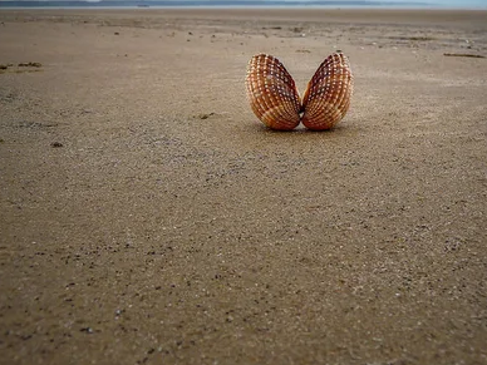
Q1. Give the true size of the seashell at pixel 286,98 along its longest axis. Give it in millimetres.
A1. 73

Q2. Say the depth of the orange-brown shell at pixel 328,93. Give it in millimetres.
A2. 420

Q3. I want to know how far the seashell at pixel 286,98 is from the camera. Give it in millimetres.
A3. 418

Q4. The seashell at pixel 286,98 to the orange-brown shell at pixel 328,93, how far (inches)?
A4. 1.2

